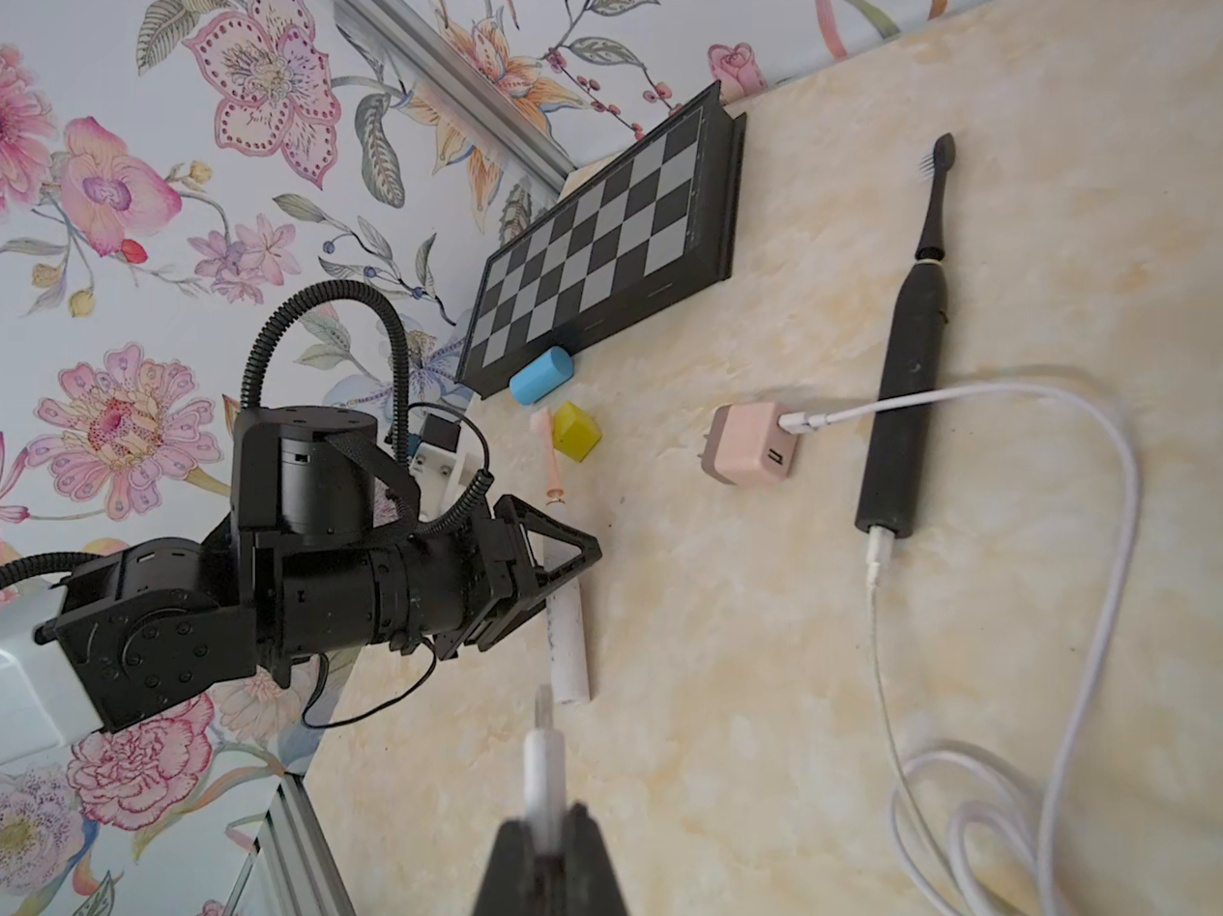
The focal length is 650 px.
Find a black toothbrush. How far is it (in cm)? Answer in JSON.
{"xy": [904, 360], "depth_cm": 31.6}
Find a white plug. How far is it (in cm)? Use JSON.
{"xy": [541, 756], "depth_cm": 9.1}
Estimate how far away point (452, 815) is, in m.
0.489
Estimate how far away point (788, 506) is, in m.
0.363
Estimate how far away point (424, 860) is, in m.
0.494
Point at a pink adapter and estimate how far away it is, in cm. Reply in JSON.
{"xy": [747, 440], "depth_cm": 36.4}
